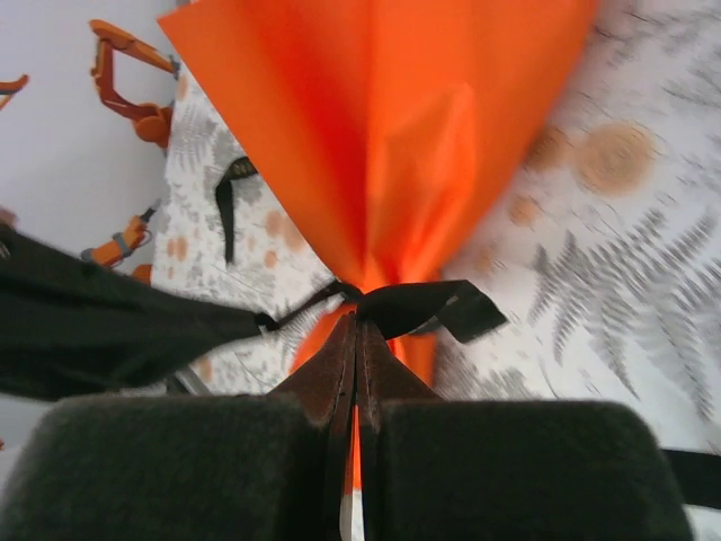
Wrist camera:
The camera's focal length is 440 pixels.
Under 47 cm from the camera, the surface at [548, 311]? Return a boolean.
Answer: true
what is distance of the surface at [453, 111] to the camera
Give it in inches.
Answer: around 9.0 in
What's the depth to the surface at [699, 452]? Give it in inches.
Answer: around 8.5 in
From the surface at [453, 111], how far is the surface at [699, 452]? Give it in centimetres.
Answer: around 20.9 cm
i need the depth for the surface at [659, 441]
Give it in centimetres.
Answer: around 22.7 cm
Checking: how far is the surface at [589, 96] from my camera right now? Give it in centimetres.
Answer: around 25.2 cm
